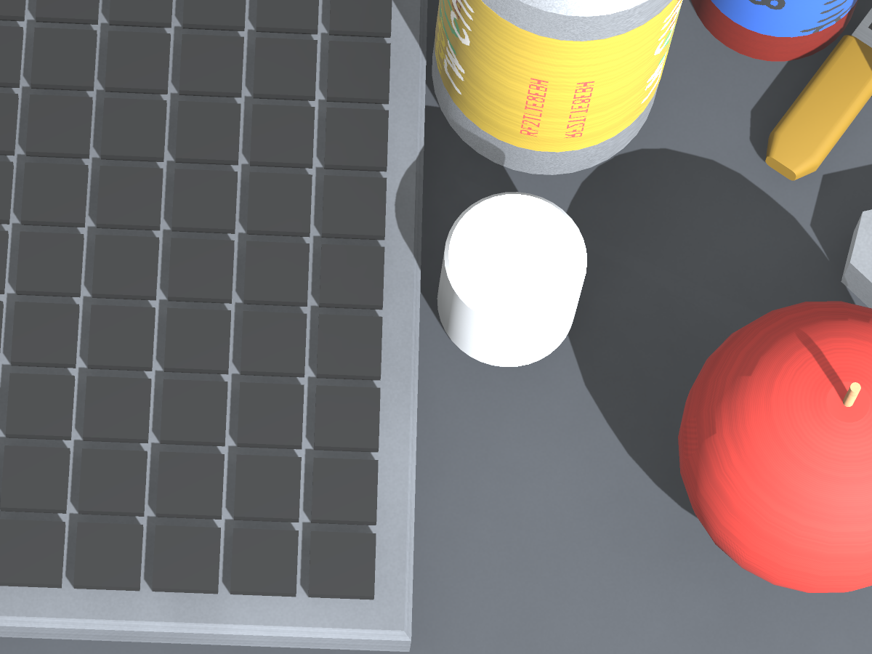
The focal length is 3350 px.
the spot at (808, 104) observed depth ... 88 centimeters
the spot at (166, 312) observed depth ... 84 centimeters
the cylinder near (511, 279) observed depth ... 83 centimeters
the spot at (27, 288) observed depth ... 84 centimeters
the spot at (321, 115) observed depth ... 86 centimeters
